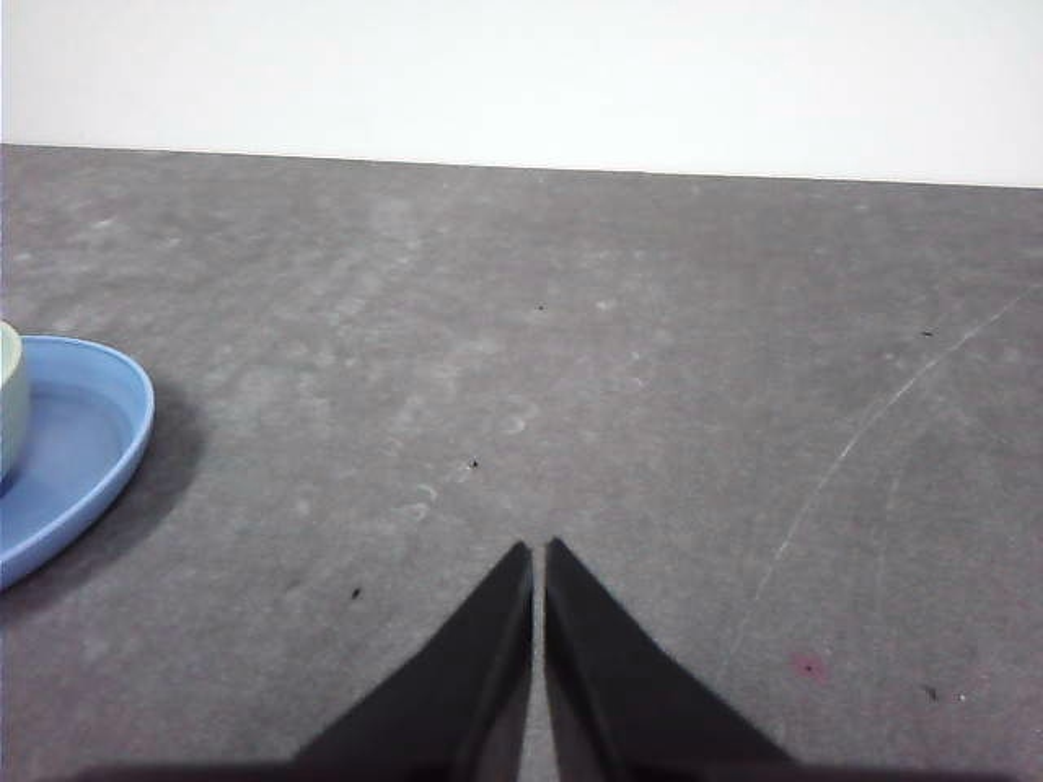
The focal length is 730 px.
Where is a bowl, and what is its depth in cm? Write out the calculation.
Position in the image: (12, 359)
Opposite edges: (14, 331), (14, 465)
Size in pixels = 465 - 331 = 134 px
Actual size ≈ 5.5 cm
Distance from the camera = focal length · actual size / size in pixels = 730 · 5.5 / 134 = 30.0 cm
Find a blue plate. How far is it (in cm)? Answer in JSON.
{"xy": [92, 399], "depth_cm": 36.0}
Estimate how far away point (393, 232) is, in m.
0.565
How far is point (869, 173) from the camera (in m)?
0.648
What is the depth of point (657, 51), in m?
0.622
